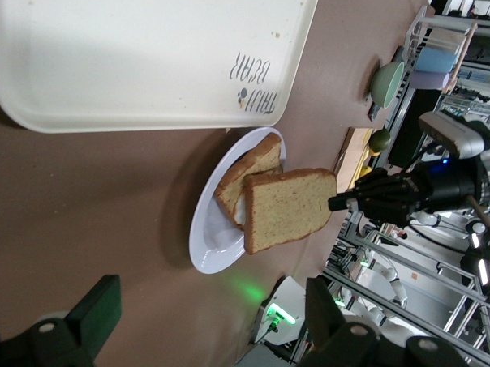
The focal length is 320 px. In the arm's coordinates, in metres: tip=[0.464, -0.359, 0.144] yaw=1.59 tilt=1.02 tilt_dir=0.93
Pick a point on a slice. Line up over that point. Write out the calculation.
Slice: pixel (288, 202)
Going straight down, the gripper lands at: (61, 187)
Gap right in the image: about 0.246 m
Gap up in the image: about -0.153 m
Image right, in the arm's axes = (cos(yaw), sin(yaw)) = (cos(1.59), sin(1.59)) = (-0.019, 1.000)
Image up, in the arm's axes = (-sin(yaw), cos(yaw)) = (-1.000, -0.019)
Move = gap right * image right + gap up * image up = 0.246 * (-0.019, 1.000) + (-0.153) * (-1.000, -0.019) = (0.148, 0.249) m
Goal = tip + move = (0.464, -0.359) + (0.148, 0.249) = (0.612, -0.110) m
Distance to move = sqrt(0.148^2 + 0.249^2) = 0.290 m
Lined up before the move (within 0.02 m)? 0.290 >= 0.02, so no
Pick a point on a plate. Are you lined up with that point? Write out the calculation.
Plate: pixel (216, 239)
Going straight down, the gripper lands at: (61, 187)
Gap right in the image: about 0.153 m
Gap up in the image: about -0.185 m
Image right, in the arm's axes = (cos(yaw), sin(yaw)) = (cos(1.59), sin(1.59)) = (-0.019, 1.000)
Image up, in the arm's axes = (-sin(yaw), cos(yaw)) = (-1.000, -0.019)
Move = gap right * image right + gap up * image up = 0.153 * (-0.019, 1.000) + (-0.185) * (-1.000, -0.019) = (0.182, 0.157) m
Goal = tip + move = (0.464, -0.359) + (0.182, 0.157) = (0.646, -0.202) m
Distance to move = sqrt(0.182^2 + 0.157^2) = 0.240 m
Lined up (within 0.02 m)? 0.240 >= 0.02, so no
